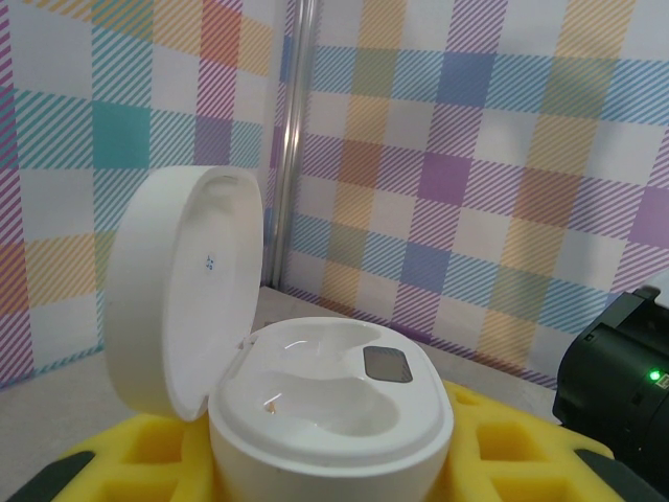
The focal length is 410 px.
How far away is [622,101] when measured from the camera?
24.47 inches

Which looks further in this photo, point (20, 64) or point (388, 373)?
point (20, 64)

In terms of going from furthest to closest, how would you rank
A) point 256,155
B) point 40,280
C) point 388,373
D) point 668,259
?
point 256,155, point 668,259, point 40,280, point 388,373

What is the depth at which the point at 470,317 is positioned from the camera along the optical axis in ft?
2.583

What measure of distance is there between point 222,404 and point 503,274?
30.02 inches

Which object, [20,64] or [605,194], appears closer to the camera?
[20,64]

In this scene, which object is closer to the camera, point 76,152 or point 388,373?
point 388,373

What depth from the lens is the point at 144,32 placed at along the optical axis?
0.560 meters

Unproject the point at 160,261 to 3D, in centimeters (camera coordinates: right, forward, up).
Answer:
(-2.2, 5.3, -0.1)

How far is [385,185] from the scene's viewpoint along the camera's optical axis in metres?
0.828

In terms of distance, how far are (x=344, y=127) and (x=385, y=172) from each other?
0.129 metres

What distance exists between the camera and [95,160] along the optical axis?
21.47 inches

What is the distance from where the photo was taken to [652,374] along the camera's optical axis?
19.3cm

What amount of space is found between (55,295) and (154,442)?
0.580 metres

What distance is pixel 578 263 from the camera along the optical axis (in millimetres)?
684

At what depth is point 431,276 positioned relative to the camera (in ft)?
2.668

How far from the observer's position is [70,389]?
1.641 feet

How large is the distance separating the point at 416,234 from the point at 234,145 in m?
0.391

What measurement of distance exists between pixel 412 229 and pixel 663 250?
400mm

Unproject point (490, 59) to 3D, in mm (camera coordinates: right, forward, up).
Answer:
(278, 697, 331)

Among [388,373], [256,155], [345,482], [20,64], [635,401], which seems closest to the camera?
[345,482]

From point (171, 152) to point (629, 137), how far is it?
712 mm

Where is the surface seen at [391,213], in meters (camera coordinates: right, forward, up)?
(0.127, 0.831, 0.078)
